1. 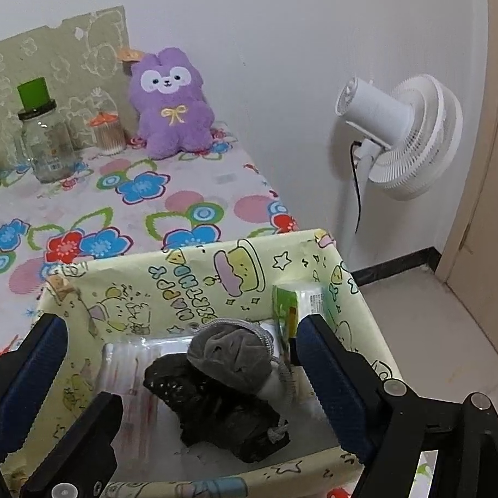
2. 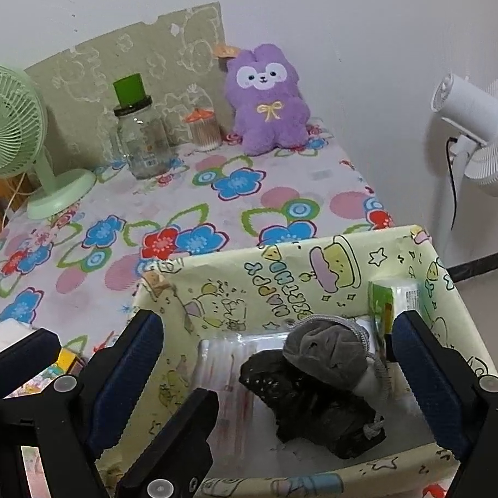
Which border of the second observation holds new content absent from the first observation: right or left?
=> Left.
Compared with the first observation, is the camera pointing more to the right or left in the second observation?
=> Left.
